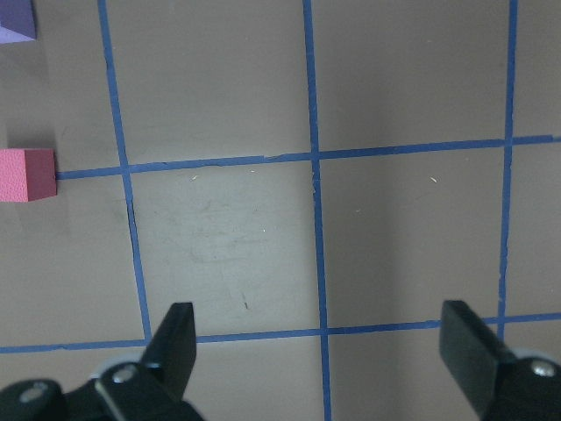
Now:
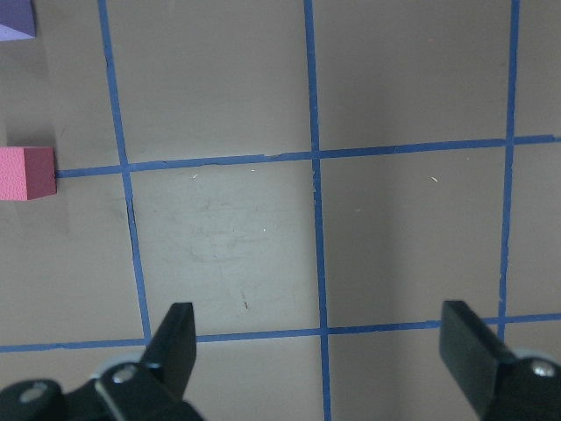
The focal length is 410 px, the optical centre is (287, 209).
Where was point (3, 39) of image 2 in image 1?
[4, 41]
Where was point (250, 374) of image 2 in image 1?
[250, 375]
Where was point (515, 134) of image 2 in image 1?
[514, 135]
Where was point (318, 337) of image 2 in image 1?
[319, 337]
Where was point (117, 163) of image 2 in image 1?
[118, 164]
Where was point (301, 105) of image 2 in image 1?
[301, 106]
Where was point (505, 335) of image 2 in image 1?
[504, 335]
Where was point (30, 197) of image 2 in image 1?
[30, 199]
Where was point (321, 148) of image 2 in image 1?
[320, 149]
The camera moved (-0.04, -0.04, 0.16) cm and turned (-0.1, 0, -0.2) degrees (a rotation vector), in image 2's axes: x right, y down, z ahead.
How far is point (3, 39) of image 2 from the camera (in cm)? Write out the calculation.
Same point in image 1: (4, 41)
Lens distortion: small
Without the rotation = (4, 41) rotated by (0.1, 0, 0.2) degrees = (4, 39)
Parallax in x = 4 - 3 = 1 px, too small to triangulate
Depth by eye: about 47.2 cm
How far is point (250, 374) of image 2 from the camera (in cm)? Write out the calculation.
Same point in image 1: (250, 375)
Lens distortion: small
Without the rotation = (250, 375) rotated by (0.1, 0, 0.2) degrees = (249, 374)
Parallax in x = 249 - 250 = -1 px, too small to triangulate
Depth by eye: about 57.1 cm
